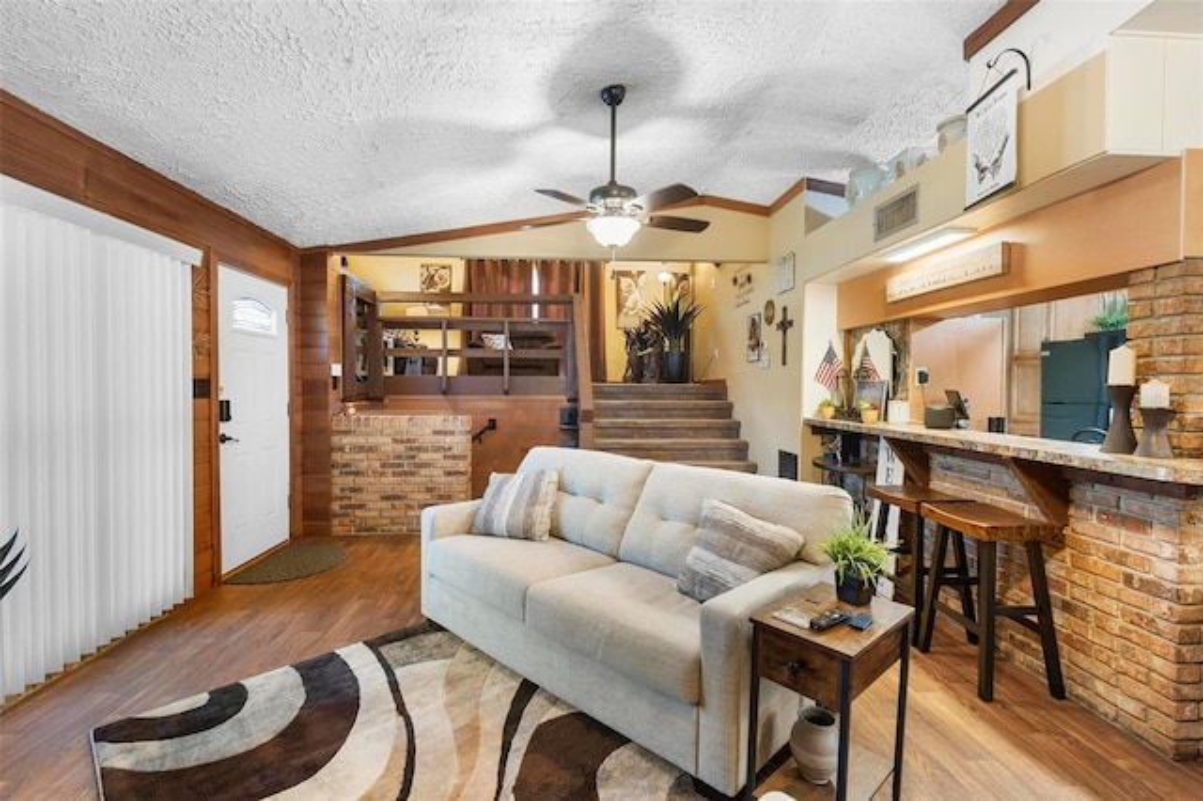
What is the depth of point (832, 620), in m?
1.627
